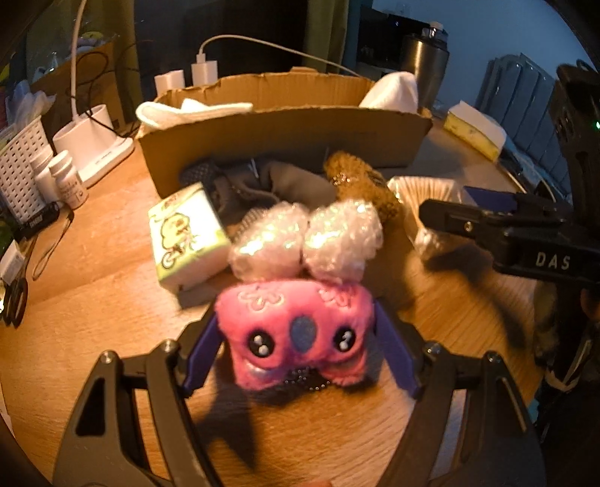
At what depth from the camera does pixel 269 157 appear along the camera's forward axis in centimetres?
17.0

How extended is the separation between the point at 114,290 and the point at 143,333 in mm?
43

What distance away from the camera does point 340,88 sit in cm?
24.3

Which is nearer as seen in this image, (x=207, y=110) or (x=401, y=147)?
(x=207, y=110)

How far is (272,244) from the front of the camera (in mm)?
101

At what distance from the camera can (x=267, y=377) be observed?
0.287 feet

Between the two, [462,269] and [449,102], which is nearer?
[462,269]

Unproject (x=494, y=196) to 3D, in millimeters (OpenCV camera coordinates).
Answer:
(174, -41, 147)

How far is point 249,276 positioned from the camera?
105 millimetres

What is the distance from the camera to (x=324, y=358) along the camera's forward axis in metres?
0.092

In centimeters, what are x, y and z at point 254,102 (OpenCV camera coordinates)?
(-5.1, -16.4, 23.0)

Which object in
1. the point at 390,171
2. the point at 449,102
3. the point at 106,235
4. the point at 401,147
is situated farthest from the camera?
the point at 449,102

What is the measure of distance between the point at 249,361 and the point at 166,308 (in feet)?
0.222

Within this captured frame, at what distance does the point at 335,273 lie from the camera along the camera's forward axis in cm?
10.0

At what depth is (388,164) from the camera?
0.711ft

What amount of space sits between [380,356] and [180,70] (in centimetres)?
37.6

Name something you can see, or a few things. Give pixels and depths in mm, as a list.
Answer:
- pink plush toy [296,337]: 91 mm

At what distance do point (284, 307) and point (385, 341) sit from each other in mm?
48
